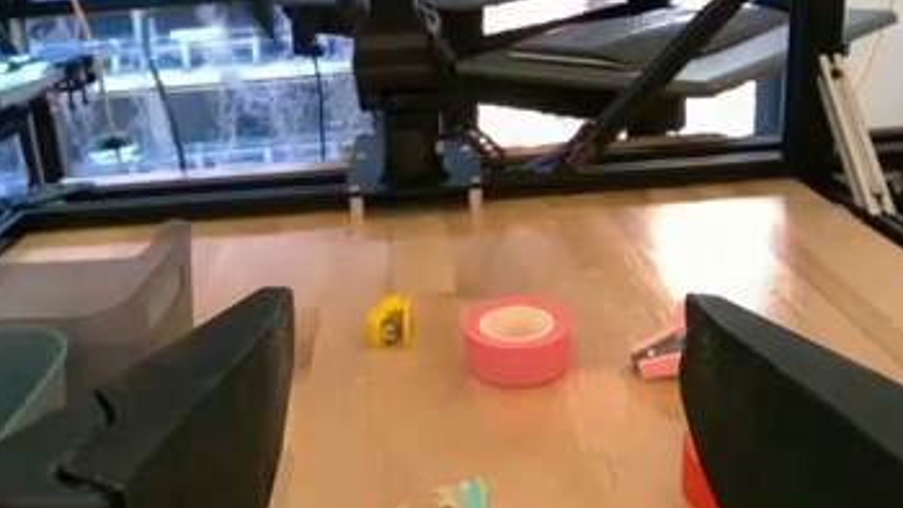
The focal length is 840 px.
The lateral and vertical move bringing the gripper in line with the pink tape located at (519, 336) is 2.2 in right and 7.7 in down.
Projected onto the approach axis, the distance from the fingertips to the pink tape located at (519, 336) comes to 13.0 in.
